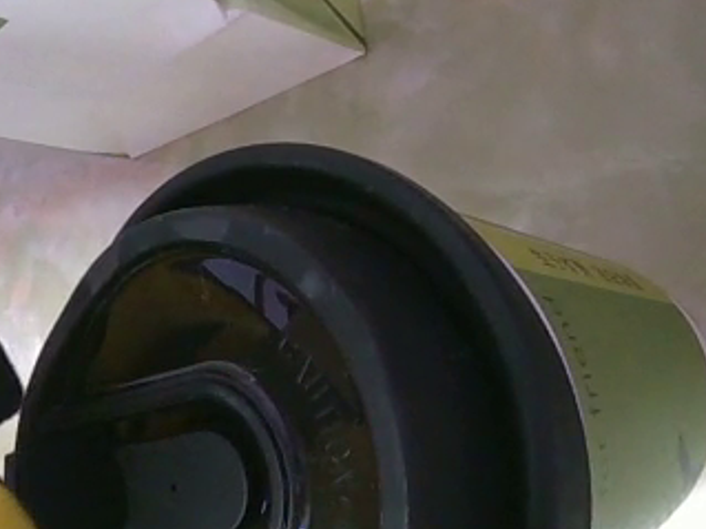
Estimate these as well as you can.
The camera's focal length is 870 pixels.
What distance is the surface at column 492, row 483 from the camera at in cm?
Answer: 9.5 cm.
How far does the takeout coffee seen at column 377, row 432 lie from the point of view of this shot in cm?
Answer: 8.9 cm.
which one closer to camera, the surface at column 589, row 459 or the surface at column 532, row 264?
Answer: The surface at column 589, row 459.
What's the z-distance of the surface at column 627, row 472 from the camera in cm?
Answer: 11.9 cm.
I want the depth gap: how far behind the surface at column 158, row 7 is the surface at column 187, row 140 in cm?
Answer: 9.7 cm.
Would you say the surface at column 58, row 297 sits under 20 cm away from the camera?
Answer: No.
